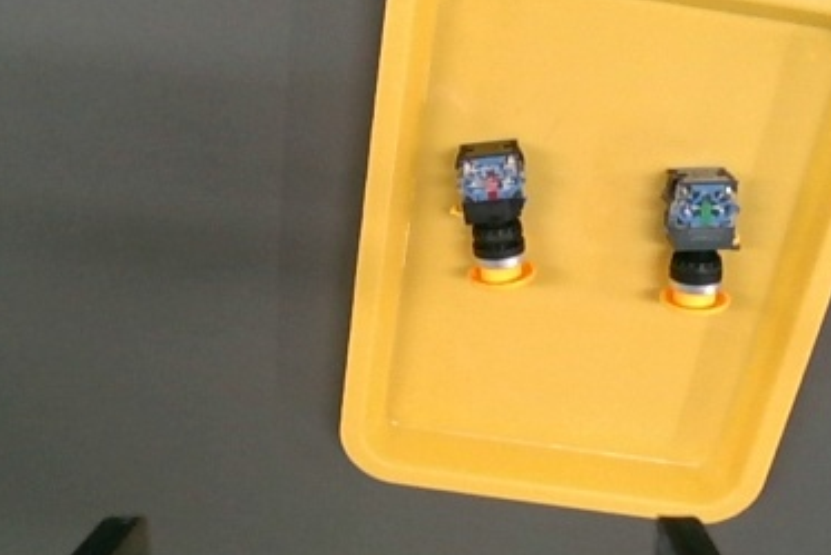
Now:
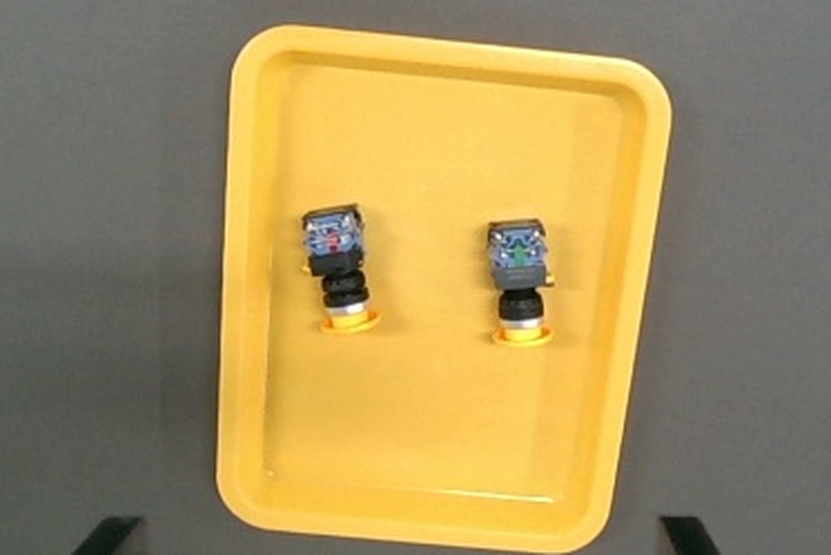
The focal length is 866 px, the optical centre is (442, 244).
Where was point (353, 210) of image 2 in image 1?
[515, 149]
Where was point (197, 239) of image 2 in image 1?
[327, 169]
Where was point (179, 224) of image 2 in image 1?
[308, 150]
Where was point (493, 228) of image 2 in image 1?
[676, 179]
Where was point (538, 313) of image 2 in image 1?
[716, 277]
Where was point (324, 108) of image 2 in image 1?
[488, 25]
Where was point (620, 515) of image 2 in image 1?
[767, 485]
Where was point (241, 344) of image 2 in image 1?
[377, 292]
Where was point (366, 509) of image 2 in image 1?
[497, 466]
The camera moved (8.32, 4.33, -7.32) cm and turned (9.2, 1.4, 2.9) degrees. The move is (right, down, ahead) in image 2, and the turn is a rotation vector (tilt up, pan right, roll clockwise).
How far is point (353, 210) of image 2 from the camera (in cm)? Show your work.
In image 1: (515, 149)
Lens distortion: small
Without the rotation = (515, 149) rotated by (-9.2, -1.4, -2.9) degrees = (492, 285)
Parallax in x = 492 - 353 = 139 px
Pixels from centre = 492 - 442 = 50 px
Depth = (focal length × move right - pixels from centre × move ahead) / parallax = (866 × 8.32 - 50 × (-7.32)) / 139 = (7205.12 - (-366)) / 139 = 7571.12 / 139 = 54.5 cm
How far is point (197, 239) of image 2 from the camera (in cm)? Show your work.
In image 1: (327, 169)
Lens distortion: small
Without the rotation = (327, 169) rotated by (-9.2, -1.4, -2.9) degrees = (305, 315)
Parallax in x = 305 - 197 = 108 px
Pixels from centre = 305 - 442 = -137 px
Depth = (focal length × move right - pixels from centre × move ahead) / parallax = (866 × 8.32 - (-137) × (-7.32)) / 108 = (7205.12 - 1002.84) / 108 = 6202.28 / 108 = 57.4 cm
